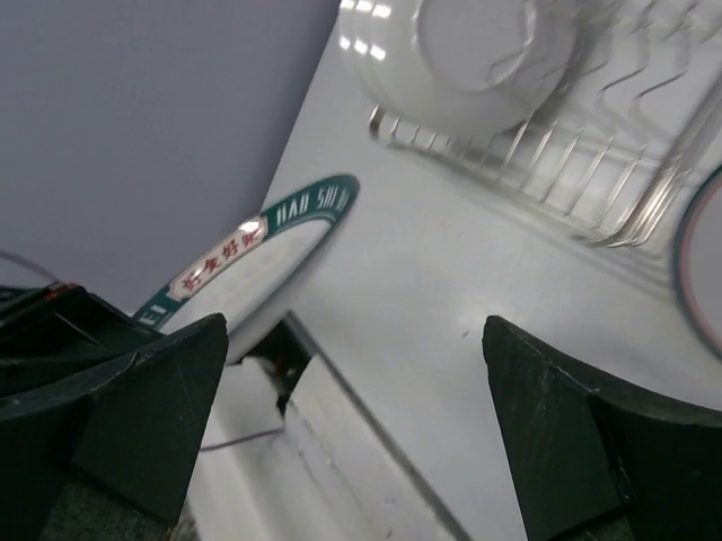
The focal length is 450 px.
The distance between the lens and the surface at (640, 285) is 37.1 cm.
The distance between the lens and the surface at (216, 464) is 86.7 cm.
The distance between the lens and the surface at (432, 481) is 49.1 cm.
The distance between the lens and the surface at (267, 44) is 82.5 cm.
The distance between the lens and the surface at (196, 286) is 29.1 cm.
